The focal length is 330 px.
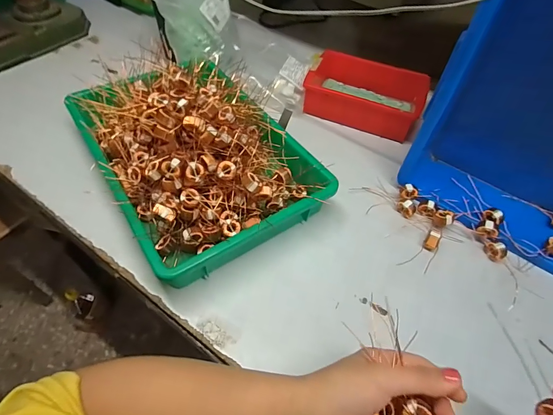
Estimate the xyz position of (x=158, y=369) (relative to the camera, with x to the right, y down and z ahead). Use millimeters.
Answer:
(-95, 130, 267)

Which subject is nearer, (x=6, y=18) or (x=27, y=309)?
(x=6, y=18)

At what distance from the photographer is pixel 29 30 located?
0.66 meters

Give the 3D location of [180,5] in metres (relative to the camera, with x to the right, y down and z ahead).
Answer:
(-0.162, -0.340, 0.556)

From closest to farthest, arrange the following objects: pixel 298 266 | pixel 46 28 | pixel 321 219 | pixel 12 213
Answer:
1. pixel 298 266
2. pixel 321 219
3. pixel 46 28
4. pixel 12 213

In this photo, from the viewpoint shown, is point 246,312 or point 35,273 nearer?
point 246,312

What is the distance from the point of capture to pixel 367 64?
63.1 centimetres

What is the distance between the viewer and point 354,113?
566 millimetres

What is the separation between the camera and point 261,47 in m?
0.66

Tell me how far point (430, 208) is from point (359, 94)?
28.2 cm

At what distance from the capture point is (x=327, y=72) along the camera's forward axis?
64.5cm

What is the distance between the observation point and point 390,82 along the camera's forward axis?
24.80 inches

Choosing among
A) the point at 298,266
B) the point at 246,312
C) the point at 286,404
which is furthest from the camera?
the point at 298,266

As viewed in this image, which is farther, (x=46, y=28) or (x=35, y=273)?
(x=35, y=273)

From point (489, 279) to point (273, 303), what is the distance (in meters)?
0.27

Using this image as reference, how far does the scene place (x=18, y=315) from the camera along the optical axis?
3.468ft

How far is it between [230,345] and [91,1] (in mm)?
974

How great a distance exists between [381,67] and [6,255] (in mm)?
1299

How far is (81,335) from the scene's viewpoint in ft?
3.38

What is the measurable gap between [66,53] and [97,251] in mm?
521

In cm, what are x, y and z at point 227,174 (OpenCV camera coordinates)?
(-5.7, -3.9, 39.1)

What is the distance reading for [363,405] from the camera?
0.24 m

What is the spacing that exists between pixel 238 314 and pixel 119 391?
5.63 inches
